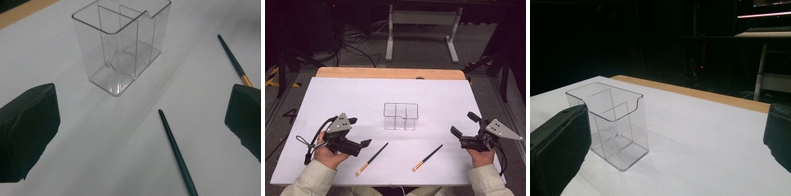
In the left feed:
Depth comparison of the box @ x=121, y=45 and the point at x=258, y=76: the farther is the point at x=258, y=76.
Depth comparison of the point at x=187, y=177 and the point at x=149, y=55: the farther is the point at x=149, y=55.
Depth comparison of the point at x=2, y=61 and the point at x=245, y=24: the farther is the point at x=245, y=24.
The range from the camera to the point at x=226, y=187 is 18.2 cm.
